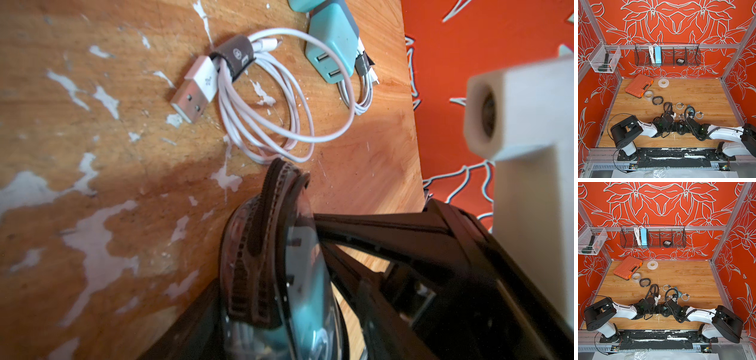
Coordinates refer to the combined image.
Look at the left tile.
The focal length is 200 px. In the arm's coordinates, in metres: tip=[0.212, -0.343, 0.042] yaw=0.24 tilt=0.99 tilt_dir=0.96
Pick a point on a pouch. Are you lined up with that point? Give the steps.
Pouch: at (266, 249)
Spot straight below the gripper: (290, 288)
Offset right in the image ≈ -0.026 m
Offset up in the image ≈ 0.024 m
Image right, in the arm's axes = (cos(yaw), sin(yaw)) = (cos(0.24), sin(0.24)) = (0.971, 0.238)
Image up, in the arm's axes = (-sin(yaw), cos(yaw)) = (-0.238, 0.971)
Move = offset right × image right + offset up × image up = -0.026 × (0.971, 0.238) + 0.024 × (-0.238, 0.971) = (-0.031, 0.017) m
New position = tip + move = (0.212, -0.343) + (-0.031, 0.017) = (0.181, -0.326) m
Distance to move = √((-0.031)² + 0.017²) = 0.035 m
Lined up (within 0.02 m)? 0.035 ≥ 0.02, so no
